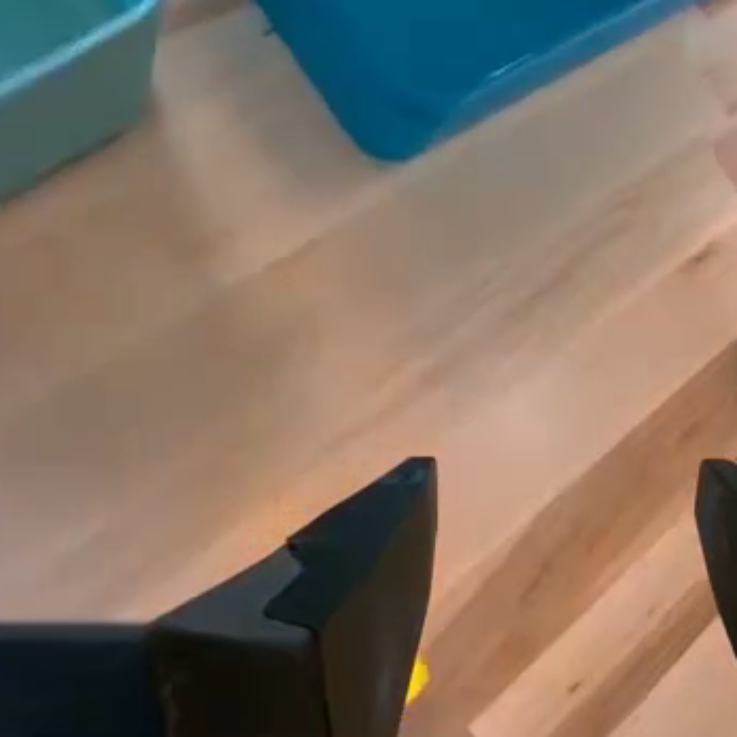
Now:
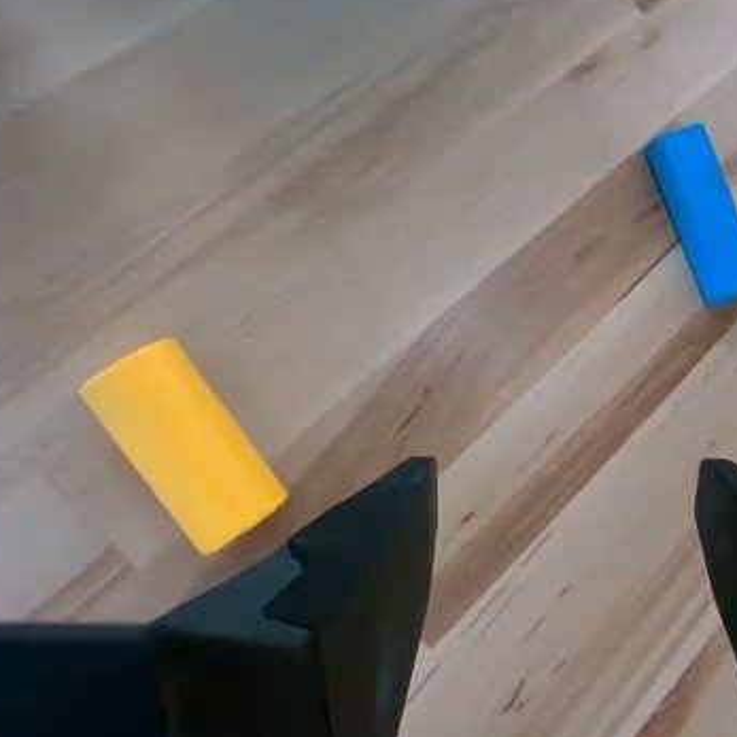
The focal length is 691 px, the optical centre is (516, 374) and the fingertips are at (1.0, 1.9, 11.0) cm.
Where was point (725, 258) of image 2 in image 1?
out of view
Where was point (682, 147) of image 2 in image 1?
out of view
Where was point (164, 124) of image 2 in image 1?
[340, 308]
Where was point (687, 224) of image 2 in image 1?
out of view
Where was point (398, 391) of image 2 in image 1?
[521, 562]
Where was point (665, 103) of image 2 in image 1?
out of view
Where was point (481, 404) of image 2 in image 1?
[591, 578]
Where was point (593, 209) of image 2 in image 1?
[699, 391]
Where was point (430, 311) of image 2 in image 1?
[553, 485]
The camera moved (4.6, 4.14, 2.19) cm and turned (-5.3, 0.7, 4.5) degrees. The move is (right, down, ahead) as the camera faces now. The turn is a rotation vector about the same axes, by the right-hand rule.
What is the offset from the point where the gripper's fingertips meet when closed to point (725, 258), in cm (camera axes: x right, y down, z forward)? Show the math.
Match in image 1: out of view, so can't triangulate
Depth ≈ 29.5 cm
Right of the camera = (x - centre x) * depth / focal length = (725 - 516) * 29.5 / 691 = 8.9 cm
Down from the camera = (y - centre y) * depth / focal length = (258 - 374) * 29.5 / 691 = -5.0 cm
Offset = (right, down, depth) - fingertips = (8.9, -5.0, 29.5) - (1.0, 1.9, 11.0) = (7.9, -6.9, 18.5) cm
Would closing now pinch that exact spot? no
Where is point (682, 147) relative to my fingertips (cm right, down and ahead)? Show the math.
Match in image 1: out of view, so can't triangulate
Depth ≈ 29.1 cm
Right of the camera = (x - centre x) * depth / focal length = (682 - 516) * 29.1 / 691 = 7.0 cm
Down from the camera = (y - centre y) * depth / focal length = (147 - 374) * 29.1 / 691 = -9.6 cm
Offset = (right, down, depth) - fingertips = (7.0, -9.6, 29.1) - (1.0, 1.9, 11.0) = (6.0, -11.5, 18.1) cm
Would closing now pinch that exact spot? no
